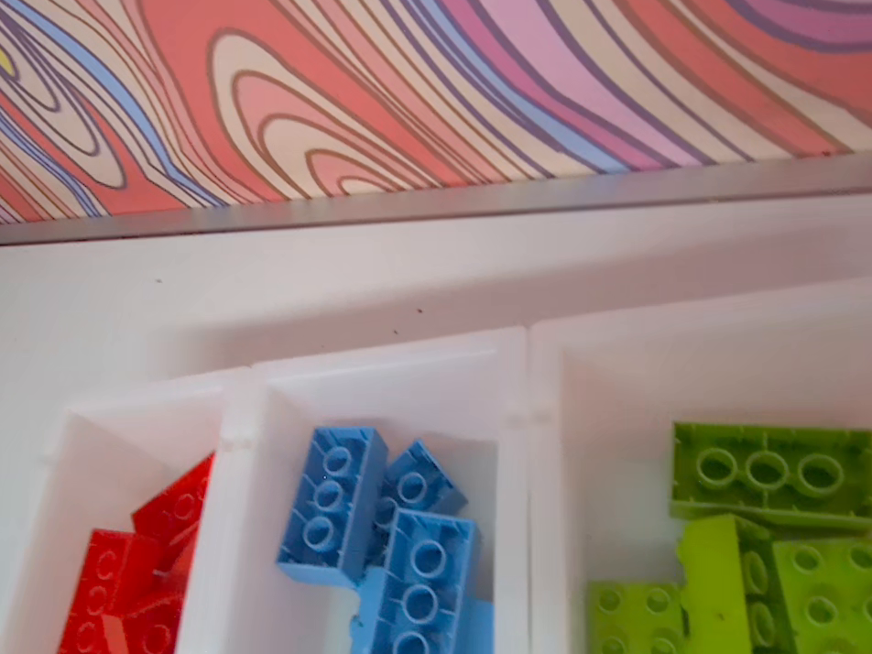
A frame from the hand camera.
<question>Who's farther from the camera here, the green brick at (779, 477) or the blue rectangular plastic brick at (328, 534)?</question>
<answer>The blue rectangular plastic brick.</answer>
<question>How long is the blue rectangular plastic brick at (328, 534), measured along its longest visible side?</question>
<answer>About 68 millimetres.</answer>
